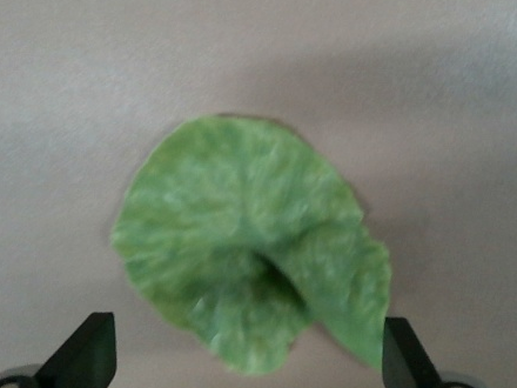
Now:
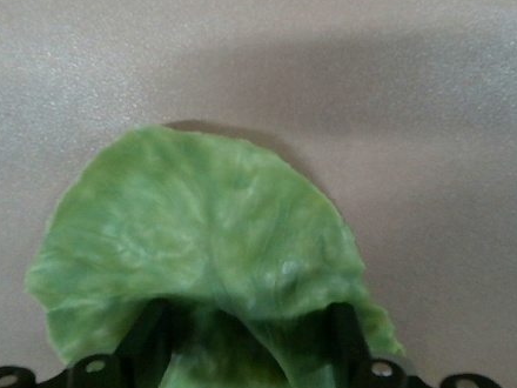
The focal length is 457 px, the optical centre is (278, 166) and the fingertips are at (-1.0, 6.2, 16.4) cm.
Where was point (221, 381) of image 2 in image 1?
[256, 303]
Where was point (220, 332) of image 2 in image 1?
[249, 265]
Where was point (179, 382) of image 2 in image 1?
[224, 305]
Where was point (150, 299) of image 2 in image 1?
[200, 249]
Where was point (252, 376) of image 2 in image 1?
[278, 300]
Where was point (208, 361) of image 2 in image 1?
[246, 289]
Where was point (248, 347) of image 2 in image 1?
[271, 276]
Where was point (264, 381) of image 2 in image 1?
[288, 304]
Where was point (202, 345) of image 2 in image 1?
[236, 275]
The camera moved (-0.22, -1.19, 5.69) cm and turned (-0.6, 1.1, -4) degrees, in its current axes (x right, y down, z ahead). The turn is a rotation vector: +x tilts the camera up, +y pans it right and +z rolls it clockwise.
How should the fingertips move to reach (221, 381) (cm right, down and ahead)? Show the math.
In image 1: (256, 303)
Lens distortion: small
Corrected for the turn = (256, 303) rotated by (0.6, -1.1, 4) degrees = (238, 296)
Disparity in y = 296 − 381 = -85 px
Pixels from centre = 296 − 166 = 130 px
Depth = (focal length × move down − pixels from centre × move ahead) ÷ disparity = (457 × (-1.19) − 130 × 5.69) ÷ (-85) = (-543.83 − 739.7) ÷ (-85) = -1283.53 ÷ (-85) = 15.1 cm
Right of the camera = (x − centre x) × depth ÷ focal length = (221 − 278) × 15.1 ÷ 457 = -1.9 cm
Down from the camera = (y − centre y) × depth ÷ focal length = (381 − 166) × 15.1 ÷ 457 = 7.1 cm
Offset = (right, down, depth) − fingertips = (-1.9, 7.1, 15.1) − (-1.0, 6.2, 16.4) = (-0.9, 0.9, -1.3) cm
Between the fingers? yes
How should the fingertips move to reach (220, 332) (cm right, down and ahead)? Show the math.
In image 1: (249, 265)
Lens distortion: small
Corrected for the turn = (249, 265) rotated by (0.6, -1.1, 4) degrees = (234, 258)
Disparity in y = 258 − 332 = -74 px
Pixels from centre = 258 − 166 = 92 px
Depth = (focal length × move down − pixels from centre × move ahead) ÷ disparity = (457 × (-1.19) − 92 × 5.69) ÷ (-74) = (-543.83 − 523.48) ÷ (-74) = -1067.31 ÷ (-74) = 14.4 cm
Right of the camera = (x − centre x) × depth ÷ focal length = (220 − 278) × 14.4 ÷ 457 = -1.8 cm
Down from the camera = (y − centre y) × depth ÷ focal length = (332 − 166) × 14.4 ÷ 457 = 5.2 cm
Offset = (right, down, depth) − fingertips = (-1.8, 5.2, 14.4) − (-1.0, 6.2, 16.4) = (-0.8, -1.0, -2.0) cm
Between the fingers? maybe
